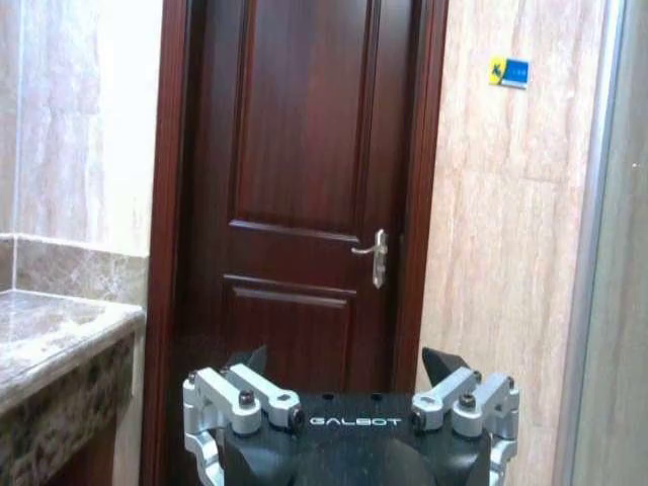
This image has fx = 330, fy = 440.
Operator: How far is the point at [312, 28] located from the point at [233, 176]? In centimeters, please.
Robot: Looks like 44.3 cm.
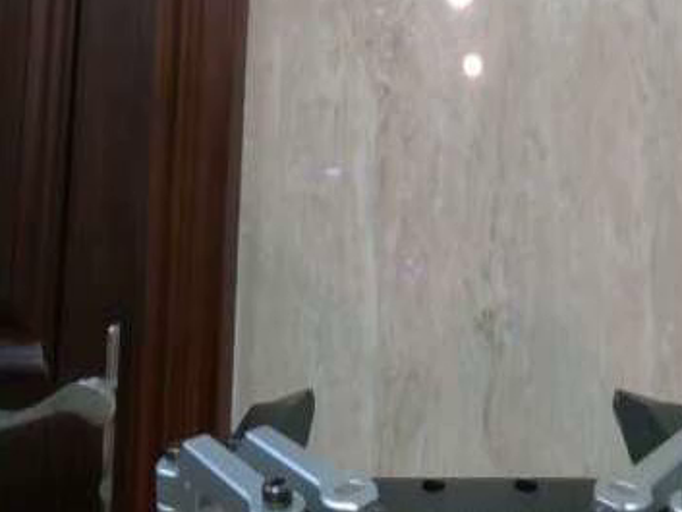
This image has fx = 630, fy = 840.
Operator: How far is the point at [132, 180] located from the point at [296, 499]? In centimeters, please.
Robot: Looks like 41.3 cm.
